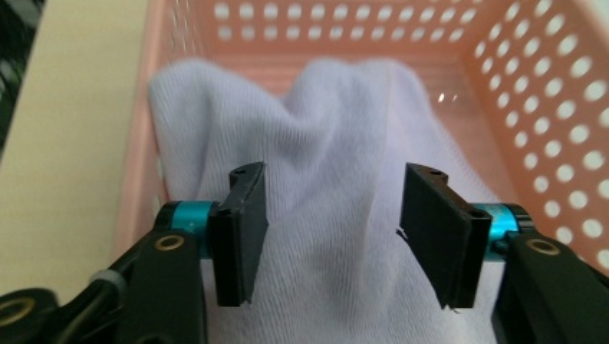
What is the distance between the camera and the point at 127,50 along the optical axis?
239 millimetres

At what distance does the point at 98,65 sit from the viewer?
231 millimetres

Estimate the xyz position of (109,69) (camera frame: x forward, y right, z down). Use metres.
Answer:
(0.231, -0.145, -0.077)

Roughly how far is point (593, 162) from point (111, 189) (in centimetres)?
27.1

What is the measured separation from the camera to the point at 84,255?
0.18 metres

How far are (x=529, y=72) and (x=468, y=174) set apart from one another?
0.07 metres

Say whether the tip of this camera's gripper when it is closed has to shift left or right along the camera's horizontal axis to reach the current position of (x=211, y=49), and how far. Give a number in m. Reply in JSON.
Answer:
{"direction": "left", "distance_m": 0.074}

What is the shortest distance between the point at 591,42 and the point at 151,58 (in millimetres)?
206

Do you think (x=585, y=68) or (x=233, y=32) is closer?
(x=585, y=68)

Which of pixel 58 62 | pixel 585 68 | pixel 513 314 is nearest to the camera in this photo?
pixel 513 314

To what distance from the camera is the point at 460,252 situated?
6.9cm

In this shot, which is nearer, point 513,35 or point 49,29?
point 513,35

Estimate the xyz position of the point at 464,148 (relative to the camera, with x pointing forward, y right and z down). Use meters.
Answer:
(0.211, 0.109, -0.016)

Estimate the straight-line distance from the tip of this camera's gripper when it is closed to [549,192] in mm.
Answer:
149

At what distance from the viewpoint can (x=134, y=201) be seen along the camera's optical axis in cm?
8.8

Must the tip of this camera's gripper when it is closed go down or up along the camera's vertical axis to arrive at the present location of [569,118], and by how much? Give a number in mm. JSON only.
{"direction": "up", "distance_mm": 37}

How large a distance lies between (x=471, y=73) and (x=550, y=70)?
0.204 ft

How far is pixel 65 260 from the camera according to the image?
175mm

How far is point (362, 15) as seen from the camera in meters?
0.21

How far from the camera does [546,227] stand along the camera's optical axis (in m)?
0.18

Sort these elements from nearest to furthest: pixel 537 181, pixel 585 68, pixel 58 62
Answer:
pixel 585 68 → pixel 537 181 → pixel 58 62

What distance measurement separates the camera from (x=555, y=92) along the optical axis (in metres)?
0.18

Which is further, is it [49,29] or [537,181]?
[49,29]

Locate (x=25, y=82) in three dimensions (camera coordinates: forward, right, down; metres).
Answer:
(0.222, -0.201, -0.064)

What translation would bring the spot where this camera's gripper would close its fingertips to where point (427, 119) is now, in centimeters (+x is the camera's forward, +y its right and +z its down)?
(9.7, 7.3, -4.3)

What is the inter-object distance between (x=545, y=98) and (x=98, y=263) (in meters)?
0.28

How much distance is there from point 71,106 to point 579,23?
0.31 m
